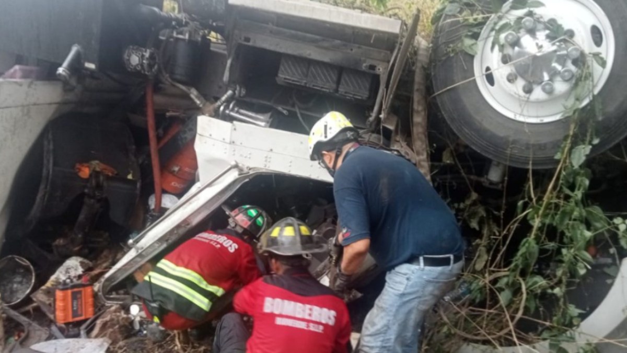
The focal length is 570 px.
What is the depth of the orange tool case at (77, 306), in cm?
371.9
